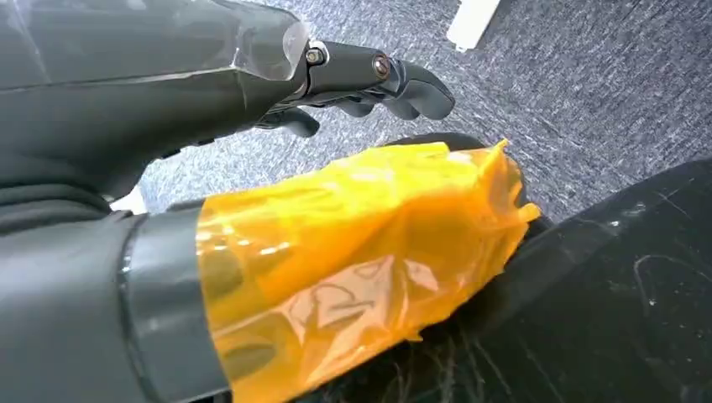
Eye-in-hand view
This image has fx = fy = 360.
From where the picture was taken, the spot at column 623, row 30 is about 17.3 inches away.
Looking through the camera, the spot at column 591, row 89 is about 17.9 inches away.
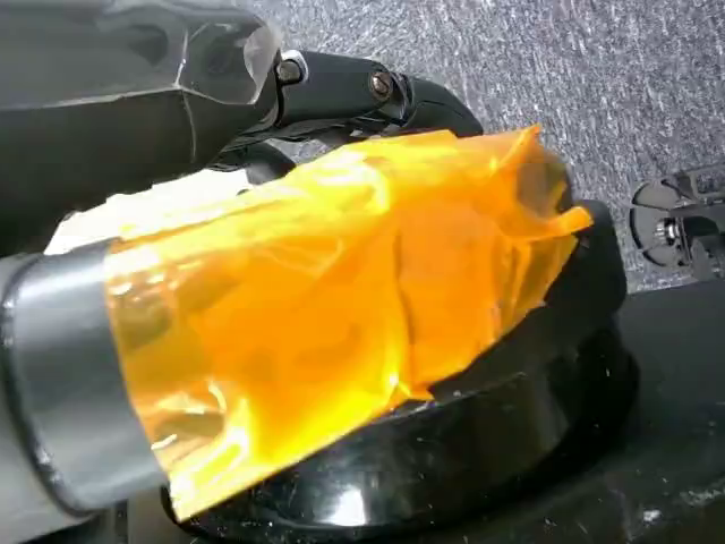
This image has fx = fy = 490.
From where the picture was taken, the spot at column 557, row 92 is about 17.2 inches away.
Looking through the camera, the spot at column 620, row 196 is about 16.8 inches away.
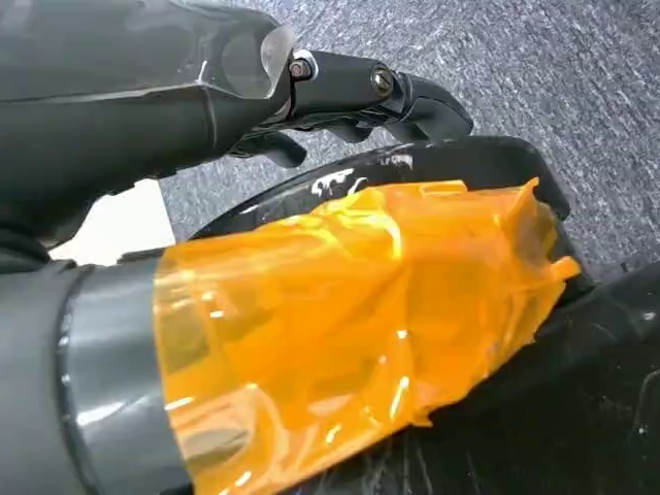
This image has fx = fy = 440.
From where the picture was taken, the spot at column 615, row 232 is about 15.0 inches away.
Looking through the camera, the spot at column 494, row 39 is about 17.6 inches away.
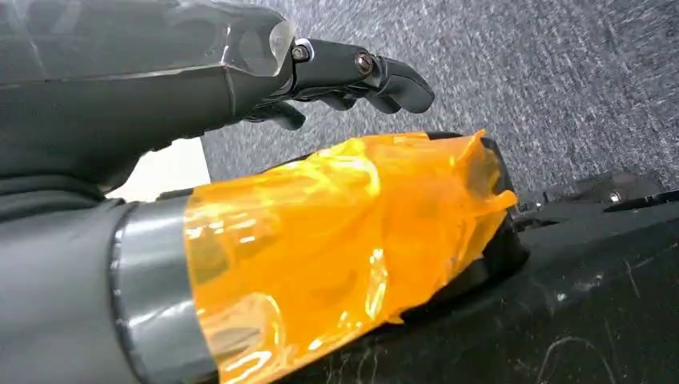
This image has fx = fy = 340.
From where the picture was taken, the spot at column 584, row 314 is about 3.5 inches away.
Looking through the camera, the spot at column 632, row 277 is about 3.8 inches away.
